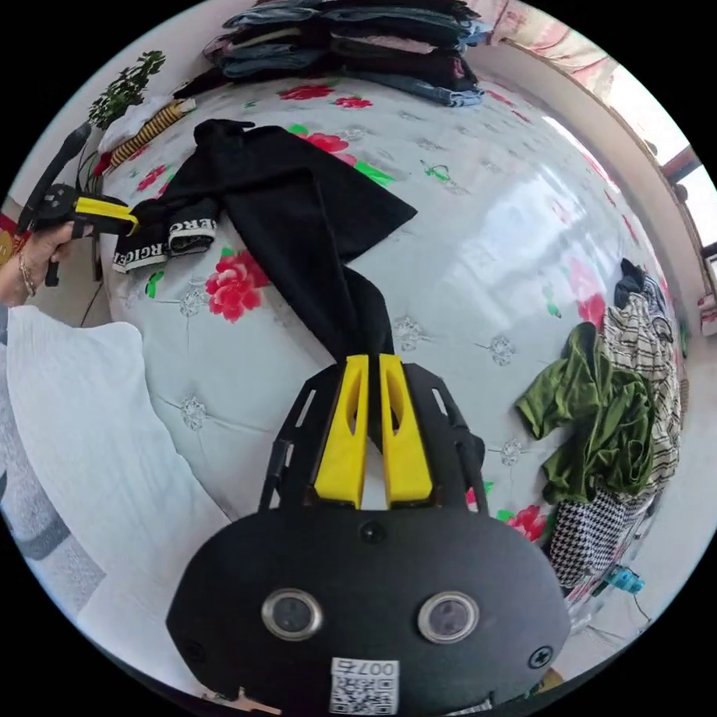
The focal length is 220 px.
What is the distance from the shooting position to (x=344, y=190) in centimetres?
24.1

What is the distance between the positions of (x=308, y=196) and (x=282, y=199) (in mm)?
34

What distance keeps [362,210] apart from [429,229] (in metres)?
0.090

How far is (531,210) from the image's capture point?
0.895 ft

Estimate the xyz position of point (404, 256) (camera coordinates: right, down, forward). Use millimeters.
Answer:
(53, -121, 242)

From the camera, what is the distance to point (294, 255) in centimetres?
22.2

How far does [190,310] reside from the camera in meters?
0.225

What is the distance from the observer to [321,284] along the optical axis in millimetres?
211

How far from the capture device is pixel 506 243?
257 millimetres

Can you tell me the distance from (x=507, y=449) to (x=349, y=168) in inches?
17.06

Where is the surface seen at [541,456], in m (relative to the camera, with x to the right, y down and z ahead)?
(0.258, 0.137, 0.226)

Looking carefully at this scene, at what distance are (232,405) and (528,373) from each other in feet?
1.196

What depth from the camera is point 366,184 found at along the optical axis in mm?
244

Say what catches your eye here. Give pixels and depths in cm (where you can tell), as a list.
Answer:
- green garment [604,418]
- mattress [497,238]: 25.6 cm
- waistband [163,241]
- pants [300,209]: 23.2 cm

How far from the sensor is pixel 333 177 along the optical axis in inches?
9.55
